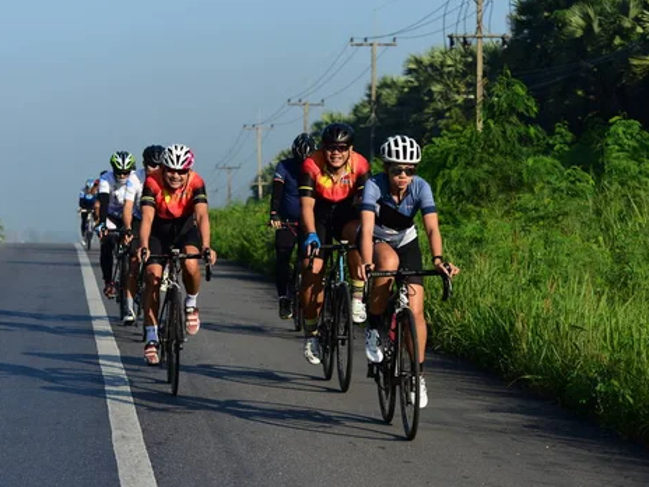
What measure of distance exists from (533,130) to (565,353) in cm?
875

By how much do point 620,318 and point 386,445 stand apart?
369cm

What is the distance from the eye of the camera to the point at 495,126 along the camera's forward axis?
1843cm

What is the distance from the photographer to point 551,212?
1783 cm

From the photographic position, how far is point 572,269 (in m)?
13.9

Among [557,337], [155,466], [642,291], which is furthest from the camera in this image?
[642,291]

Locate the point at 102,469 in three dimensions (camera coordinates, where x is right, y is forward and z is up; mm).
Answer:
(-1164, 6932, -1186)

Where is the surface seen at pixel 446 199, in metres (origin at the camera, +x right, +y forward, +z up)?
(1.74, 18.85, 0.63)

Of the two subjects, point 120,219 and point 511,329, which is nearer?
point 511,329

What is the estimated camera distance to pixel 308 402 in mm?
9276

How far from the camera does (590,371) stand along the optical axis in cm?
955

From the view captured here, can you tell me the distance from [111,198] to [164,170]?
537 cm

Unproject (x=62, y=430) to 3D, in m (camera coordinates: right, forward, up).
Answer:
(-1.59, 8.02, -1.14)

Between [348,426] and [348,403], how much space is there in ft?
2.90

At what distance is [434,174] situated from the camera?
19269 millimetres

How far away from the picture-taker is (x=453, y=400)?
31.3 feet

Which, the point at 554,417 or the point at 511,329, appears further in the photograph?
the point at 511,329

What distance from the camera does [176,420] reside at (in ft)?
27.6

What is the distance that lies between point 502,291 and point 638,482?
608 centimetres

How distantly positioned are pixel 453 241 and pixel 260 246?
367 inches

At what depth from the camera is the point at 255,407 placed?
896 cm

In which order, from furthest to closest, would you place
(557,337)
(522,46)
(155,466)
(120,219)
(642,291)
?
(522,46) > (120,219) > (642,291) > (557,337) > (155,466)
